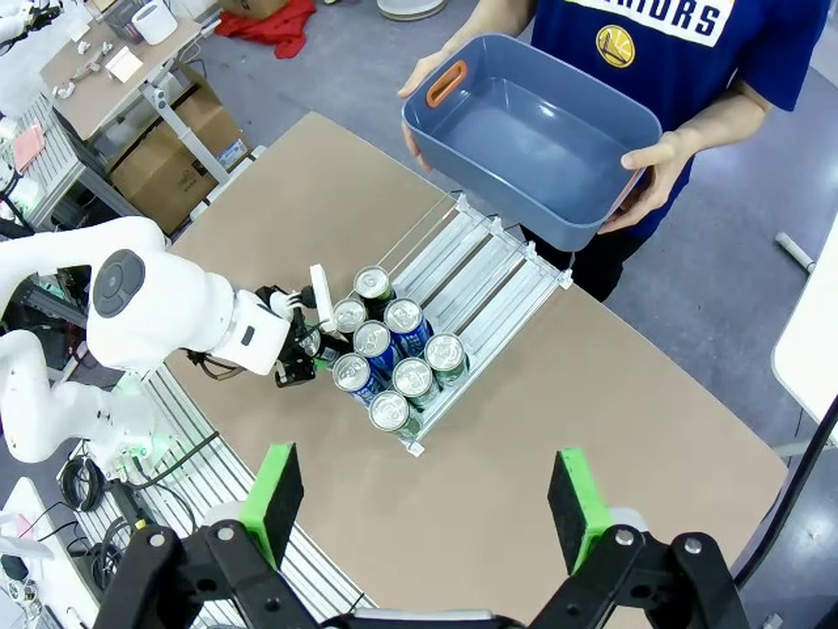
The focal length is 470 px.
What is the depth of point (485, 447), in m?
0.697
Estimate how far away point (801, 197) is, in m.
1.611
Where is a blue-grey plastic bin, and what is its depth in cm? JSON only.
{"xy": [525, 130], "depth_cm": 60.0}
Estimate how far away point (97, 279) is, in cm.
38.0
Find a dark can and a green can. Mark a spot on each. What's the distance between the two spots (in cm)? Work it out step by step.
Dark can: pixel (406, 320), depth: about 62.8 cm
Green can: pixel (447, 357), depth: about 60.5 cm
Gap in the image plane: about 7.1 cm
Depth gap = 62.8 - 60.5 = 2.3 cm
Distance = sqrt(gap in the image plane^2 + depth gap^2) = sqrt(7.1^2 + 2.3^2) = 7.5 cm
